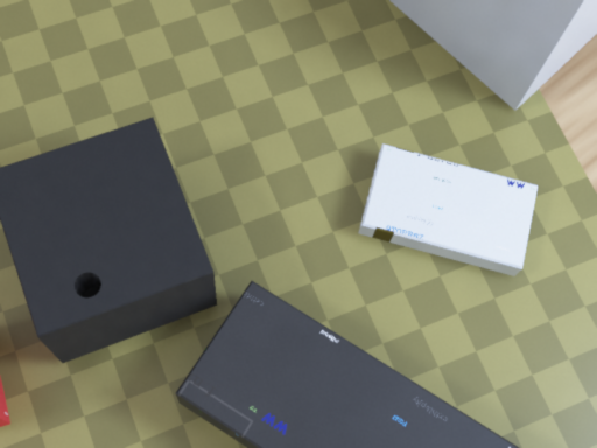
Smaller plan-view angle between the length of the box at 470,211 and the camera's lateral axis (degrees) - 15 degrees
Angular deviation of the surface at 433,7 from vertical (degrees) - 0 degrees
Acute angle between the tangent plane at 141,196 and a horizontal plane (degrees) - 0 degrees
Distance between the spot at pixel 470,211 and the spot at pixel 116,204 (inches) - 6 in
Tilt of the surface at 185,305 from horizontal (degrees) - 90 degrees
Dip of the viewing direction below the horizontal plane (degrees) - 70 degrees
